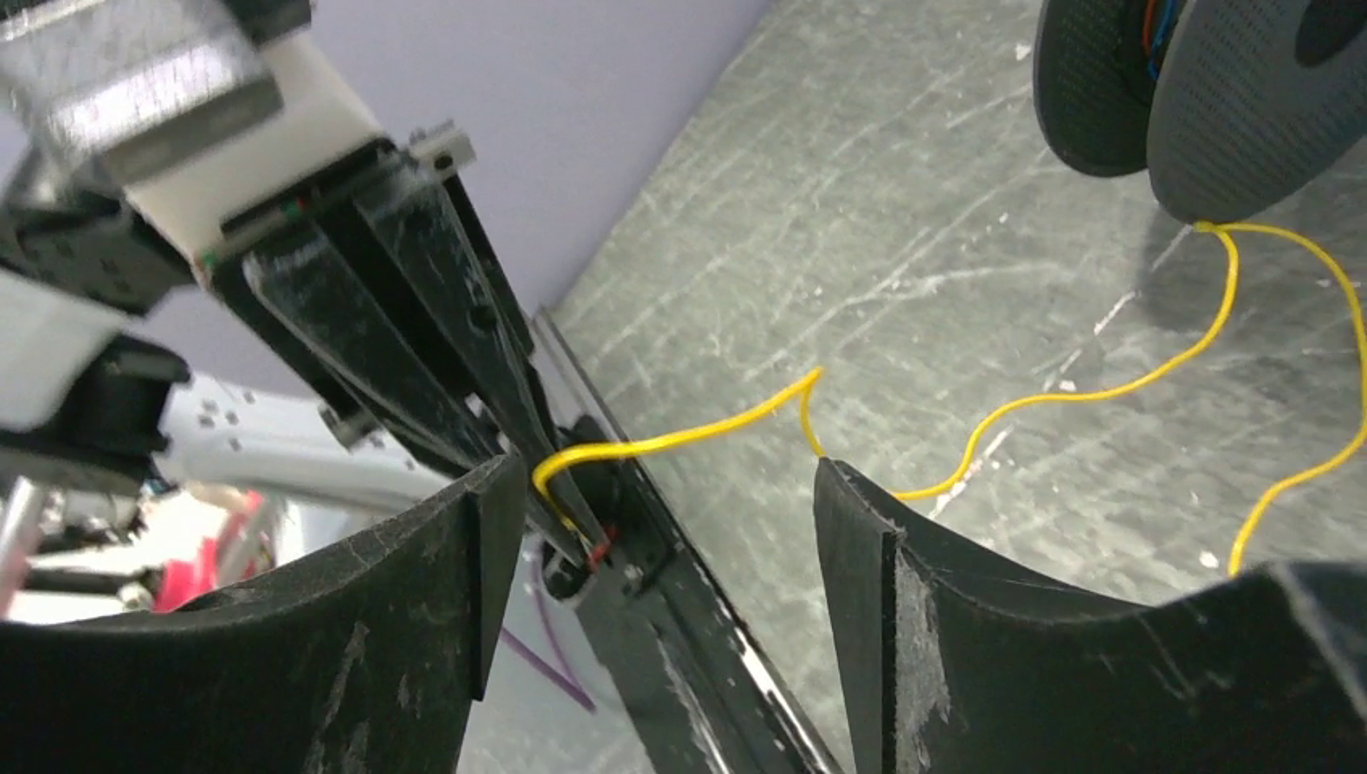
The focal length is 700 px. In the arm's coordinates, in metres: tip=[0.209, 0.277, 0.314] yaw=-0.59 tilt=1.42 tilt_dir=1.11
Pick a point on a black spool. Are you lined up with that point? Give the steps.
Black spool: at (1242, 112)
Going straight down, the gripper lands at: (1078, 638)
Gap right in the image ≈ 0.139 m
Gap up in the image ≈ 0.183 m
Image right, in the arm's axes = (cos(yaw), sin(yaw)) = (cos(-0.59), sin(-0.59)) = (0.831, -0.556)
Image up, in the arm's axes = (-sin(yaw), cos(yaw)) = (0.556, 0.831)
Move = gap right * image right + gap up * image up = 0.139 * (0.831, -0.556) + 0.183 * (0.556, 0.831) = (0.217, 0.075) m
New position = tip + move = (0.209, 0.277) + (0.217, 0.075) = (0.426, 0.352) m
Length of the move = sqrt(0.217^2 + 0.075^2) = 0.230 m
Lined up (within 0.02 m)? 0.230 >= 0.02, so no
